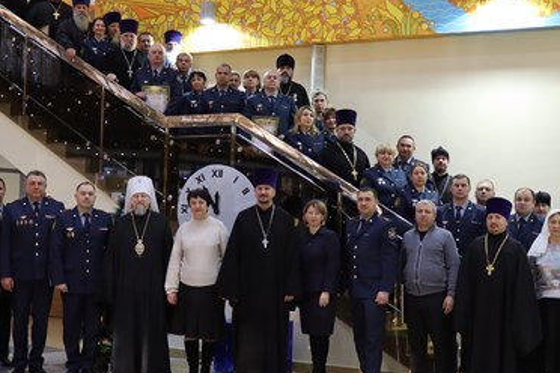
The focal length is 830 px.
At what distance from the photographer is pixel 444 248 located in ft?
21.1

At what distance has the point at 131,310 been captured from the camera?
21.2 feet

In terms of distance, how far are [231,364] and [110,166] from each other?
90.9 inches

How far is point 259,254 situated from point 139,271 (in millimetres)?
963

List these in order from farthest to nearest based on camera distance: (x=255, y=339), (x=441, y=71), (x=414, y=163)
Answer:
(x=441, y=71), (x=414, y=163), (x=255, y=339)

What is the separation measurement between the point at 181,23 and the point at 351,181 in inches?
194

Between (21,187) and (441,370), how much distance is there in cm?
742

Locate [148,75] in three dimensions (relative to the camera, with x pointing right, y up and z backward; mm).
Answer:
(-1424, 1197, -8907)

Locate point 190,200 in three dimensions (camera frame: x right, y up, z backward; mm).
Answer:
(-704, -112, -6485)

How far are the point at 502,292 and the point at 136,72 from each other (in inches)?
188

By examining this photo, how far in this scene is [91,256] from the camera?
21.5 feet

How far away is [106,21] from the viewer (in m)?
10.0

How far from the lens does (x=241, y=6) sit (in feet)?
36.9

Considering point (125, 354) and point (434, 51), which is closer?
point (125, 354)

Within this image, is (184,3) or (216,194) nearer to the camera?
(216,194)

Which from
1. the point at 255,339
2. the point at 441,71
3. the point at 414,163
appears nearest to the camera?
the point at 255,339

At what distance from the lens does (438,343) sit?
6.41m

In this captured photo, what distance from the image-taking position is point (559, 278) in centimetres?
630

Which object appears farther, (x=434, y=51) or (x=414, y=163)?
(x=434, y=51)

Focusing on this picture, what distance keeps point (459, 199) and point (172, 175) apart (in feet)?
8.41

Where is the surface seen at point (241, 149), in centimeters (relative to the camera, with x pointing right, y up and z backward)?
(-34, 32, -723)

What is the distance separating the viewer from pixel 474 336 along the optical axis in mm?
6230

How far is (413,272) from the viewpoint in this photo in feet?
21.3
